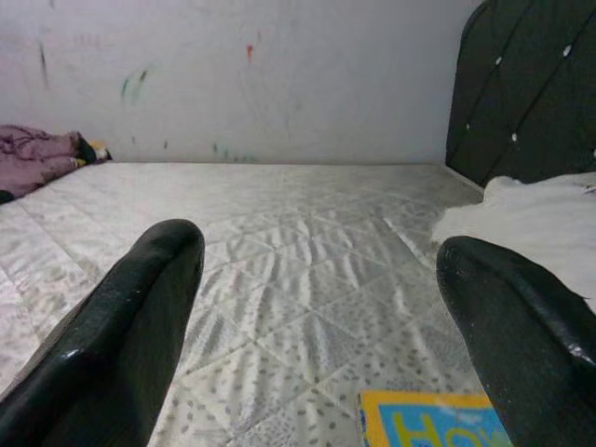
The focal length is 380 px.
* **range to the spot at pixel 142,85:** 1290 millimeters
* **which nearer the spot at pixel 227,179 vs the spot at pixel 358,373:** the spot at pixel 358,373
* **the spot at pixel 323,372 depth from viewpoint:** 413 millimeters
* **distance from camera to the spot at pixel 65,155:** 1233 millimeters
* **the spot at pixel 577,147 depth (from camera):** 695 millimeters
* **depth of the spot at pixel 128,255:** 77 millimeters
